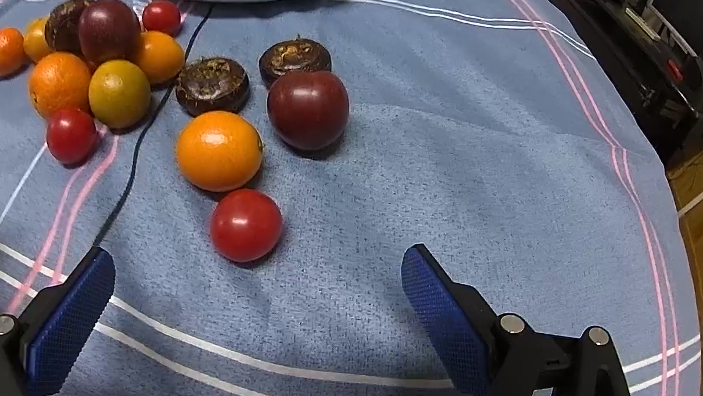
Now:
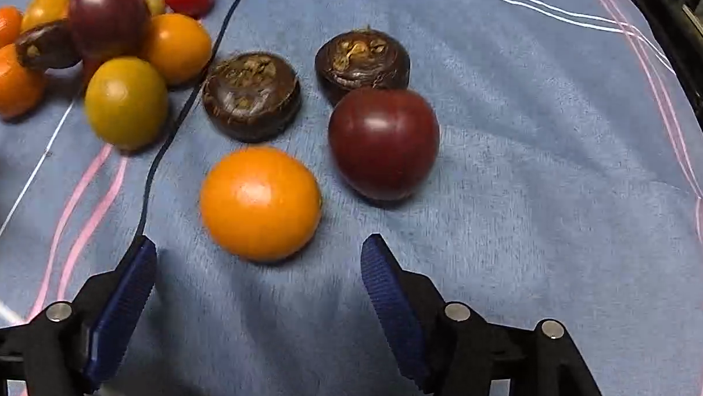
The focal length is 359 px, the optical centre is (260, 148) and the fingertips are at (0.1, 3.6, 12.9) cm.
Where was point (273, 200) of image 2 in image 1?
[228, 142]
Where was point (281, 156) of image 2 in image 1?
[234, 117]
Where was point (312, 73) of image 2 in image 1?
[257, 72]
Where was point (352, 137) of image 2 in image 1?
[284, 104]
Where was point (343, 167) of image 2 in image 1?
[279, 129]
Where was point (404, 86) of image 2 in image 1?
[322, 70]
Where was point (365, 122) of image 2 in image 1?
[292, 92]
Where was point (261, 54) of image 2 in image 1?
[219, 58]
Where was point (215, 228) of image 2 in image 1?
[186, 164]
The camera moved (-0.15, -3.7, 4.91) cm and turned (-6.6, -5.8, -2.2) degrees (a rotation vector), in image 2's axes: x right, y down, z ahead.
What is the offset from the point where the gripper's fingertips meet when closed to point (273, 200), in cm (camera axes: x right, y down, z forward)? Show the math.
Same point in image 1: (228, 142)
Lens distortion: small
Without the rotation = (228, 142) rotated by (6.6, 5.8, 2.2) degrees = (265, 100)
Disparity in y = 100 - 200 = -100 px
Pixels from centre = 100 - 148 = -48 px
Depth = (focal length × move down - pixels from centre × move ahead) / disparity = (359 × (-3.7) - (-48) × 4.91) / (-100) = (-1328.3 - (-235.68)) / (-100) = -1092.62 / (-100) = 10.9 cm
Right of the camera = (x - centre x) × depth / focal length = (273 - 260) × 10.9 / 359 = 0.4 cm
Down from the camera = (y - centre y) × depth / focal length = (200 - 148) × 10.9 / 359 = 1.6 cm
From the fingertips = (right, down, depth) - fingertips = (0.4, 1.6, 10.9) - (0.1, 3.6, 12.9) = (0.3, -2.0, -2.0) cm
Would closing now pinch that exact spot? no
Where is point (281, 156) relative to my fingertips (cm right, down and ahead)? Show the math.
Same point in image 1: (234, 117)
Lens distortion: small
Without the rotation = (234, 117) rotated by (6.6, 5.8, 2.2) degrees = (272, 75)
Disparity in y = 75 - 156 = -81 px
Pixels from centre = 75 - 148 = -73 px
Depth = (focal length × move down - pixels from centre × move ahead) / disparity = (359 × (-3.7) - (-73) × 4.91) / (-81) = (-1328.3 - (-358.43)) / (-81) = -969.87 / (-81) = 12.0 cm
Right of the camera = (x - centre x) × depth / focal length = (281 - 260) × 12.0 / 359 = 0.7 cm
Down from the camera = (y - centre y) × depth / focal length = (156 - 148) × 12.0 / 359 = 0.3 cm
From the fingertips = (right, down, depth) - fingertips = (0.7, 0.3, 12.0) - (0.1, 3.6, 12.9) = (0.6, -3.3, -0.9) cm
Would closing now pinch that exact spot? no
